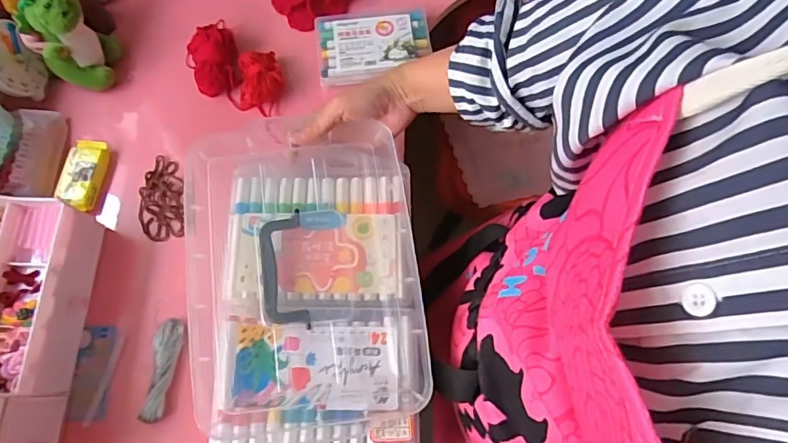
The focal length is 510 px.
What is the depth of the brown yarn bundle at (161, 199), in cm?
62.5
